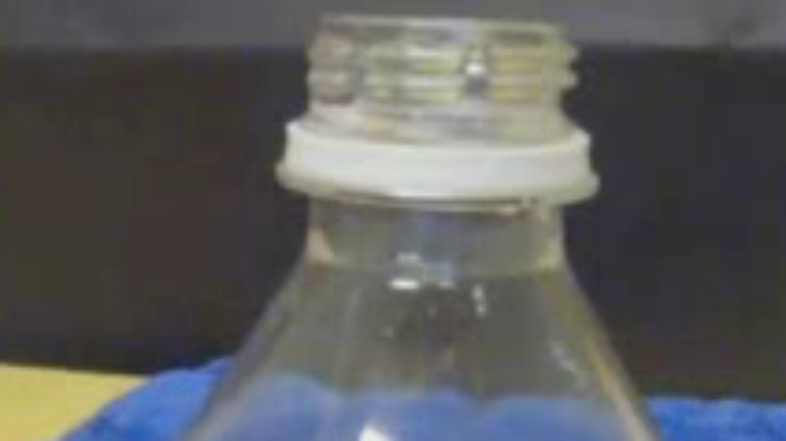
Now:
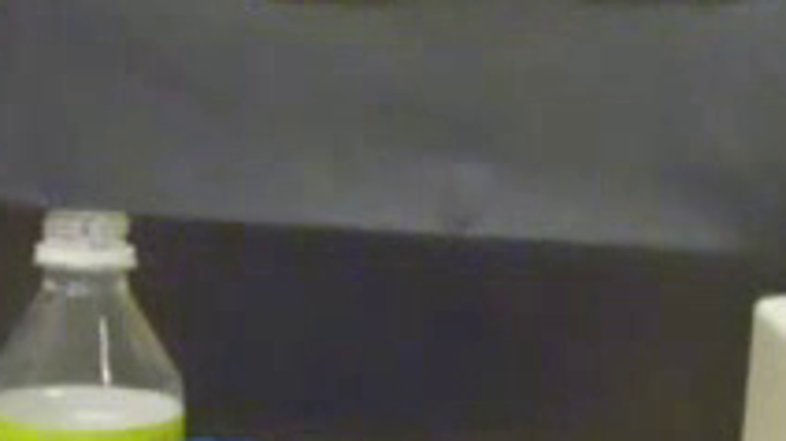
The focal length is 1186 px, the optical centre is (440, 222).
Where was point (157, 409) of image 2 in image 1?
out of view
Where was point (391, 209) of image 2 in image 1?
[623, 17]
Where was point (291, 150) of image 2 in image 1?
out of view
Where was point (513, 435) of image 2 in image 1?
out of view
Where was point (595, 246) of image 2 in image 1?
out of view
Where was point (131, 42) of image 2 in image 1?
out of view
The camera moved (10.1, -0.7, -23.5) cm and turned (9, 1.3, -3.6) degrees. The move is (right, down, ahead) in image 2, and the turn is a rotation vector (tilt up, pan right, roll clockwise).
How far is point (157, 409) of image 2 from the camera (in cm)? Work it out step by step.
Same point in image 1: out of view, so can't triangulate
Depth by eye ≈ 34.1 cm
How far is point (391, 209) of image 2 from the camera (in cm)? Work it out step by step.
Same point in image 1: (623, 17)
Lens distortion: too large to triangulate
Depth by eye ≈ 74.1 cm
